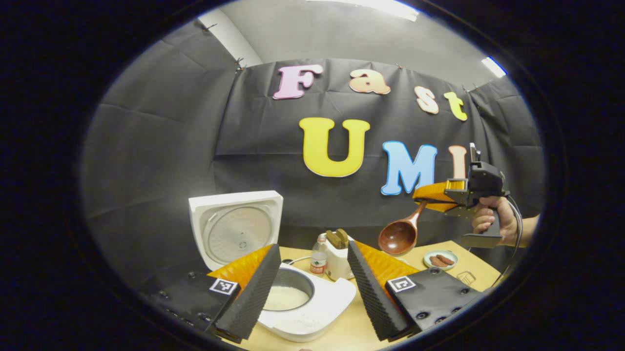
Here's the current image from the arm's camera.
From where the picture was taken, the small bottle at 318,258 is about 0.549 m away.
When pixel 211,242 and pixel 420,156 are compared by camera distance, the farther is pixel 420,156.
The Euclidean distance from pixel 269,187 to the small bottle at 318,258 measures 0.468 m.
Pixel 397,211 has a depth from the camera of 0.753 m.
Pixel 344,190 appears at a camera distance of 0.773 m.
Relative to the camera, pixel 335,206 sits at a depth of 0.780 m.
